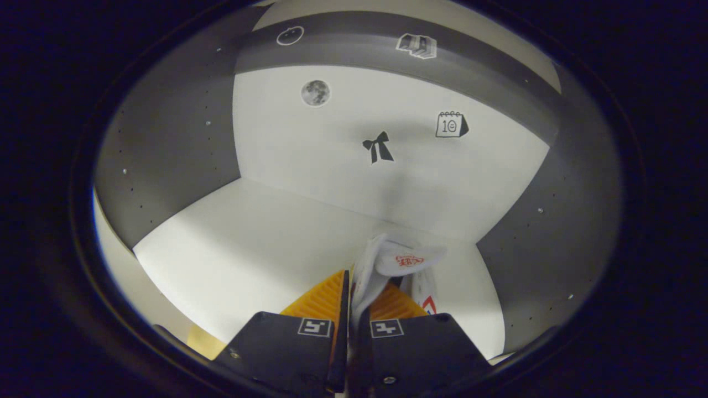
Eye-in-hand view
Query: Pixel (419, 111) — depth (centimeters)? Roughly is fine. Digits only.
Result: 16
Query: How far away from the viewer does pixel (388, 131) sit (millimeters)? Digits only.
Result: 190
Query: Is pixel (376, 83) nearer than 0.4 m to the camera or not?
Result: yes
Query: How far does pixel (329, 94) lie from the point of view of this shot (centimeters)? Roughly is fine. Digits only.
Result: 17
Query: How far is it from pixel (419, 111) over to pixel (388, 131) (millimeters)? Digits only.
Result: 48
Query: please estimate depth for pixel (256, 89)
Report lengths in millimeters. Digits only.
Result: 173
